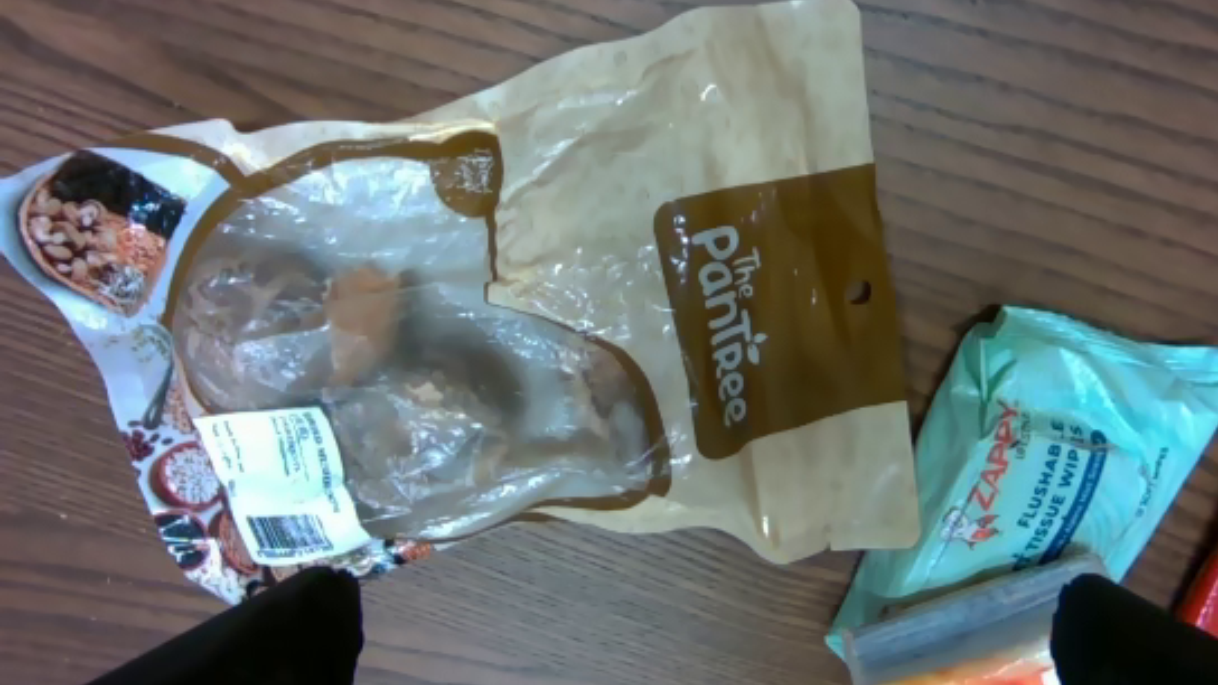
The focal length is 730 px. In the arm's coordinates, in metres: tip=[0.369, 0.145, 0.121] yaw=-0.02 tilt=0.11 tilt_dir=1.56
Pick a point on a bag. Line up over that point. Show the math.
Bag: pixel (448, 390)
Spot straight below the gripper: (712, 359)
Offset right in the picture ≈ -0.072 m
Offset up in the picture ≈ -0.011 m
Picture right, in the arm's axes = (cos(yaw), sin(yaw)) = (cos(-0.02), sin(-0.02)) = (1.000, -0.020)
Picture up, in the arm's axes = (-sin(yaw), cos(yaw)) = (0.020, 1.000)
Move = offset right × picture right + offset up × picture up = -0.072 × (1.000, -0.020) + (-0.011) × (0.020, 1.000) = (-0.072, -0.010) m
Goal = tip + move = (0.369, 0.145) + (-0.072, -0.010) = (0.297, 0.135) m
Length of the move = √((-0.072)² + (-0.010)²) = 0.073 m
Lined up before moving (within 0.02 m)? 0.073 ≥ 0.02, so no
